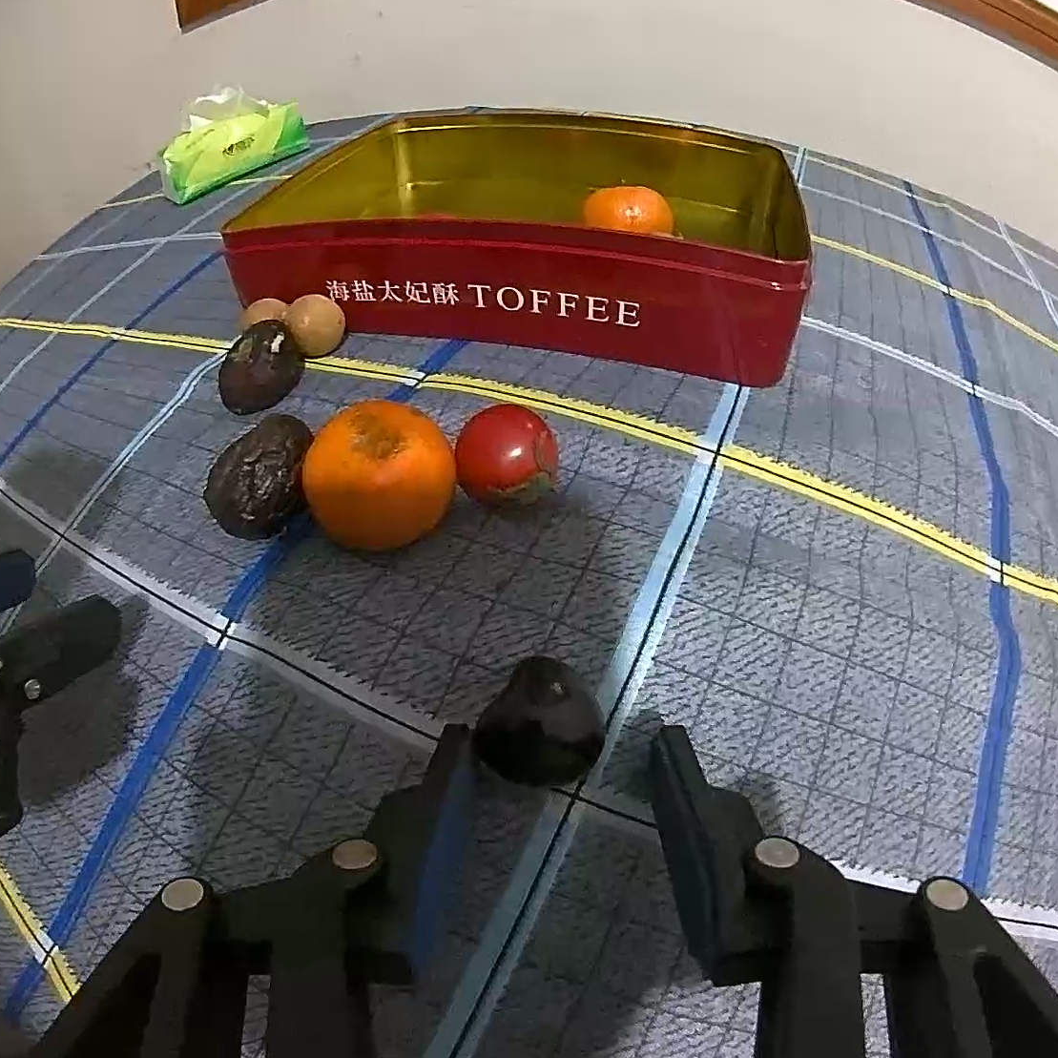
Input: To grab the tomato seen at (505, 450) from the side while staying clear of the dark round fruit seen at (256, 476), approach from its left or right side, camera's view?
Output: right
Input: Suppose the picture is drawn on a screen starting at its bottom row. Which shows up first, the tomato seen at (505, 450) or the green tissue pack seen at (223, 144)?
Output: the tomato
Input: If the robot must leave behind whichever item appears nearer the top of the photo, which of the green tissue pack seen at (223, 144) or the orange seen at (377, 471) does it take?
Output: the orange
